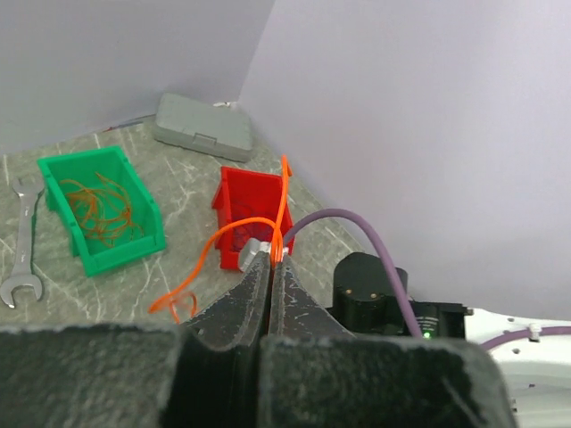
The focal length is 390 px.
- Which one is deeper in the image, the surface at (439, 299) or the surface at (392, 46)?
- The surface at (439, 299) lies farther out.
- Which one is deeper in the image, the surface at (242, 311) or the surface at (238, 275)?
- The surface at (238, 275) lies farther out.
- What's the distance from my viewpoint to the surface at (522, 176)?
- Maybe 60.6 cm.
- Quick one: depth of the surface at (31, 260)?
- Around 54.1 cm.
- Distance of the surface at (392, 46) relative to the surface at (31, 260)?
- The distance is about 66.2 cm.
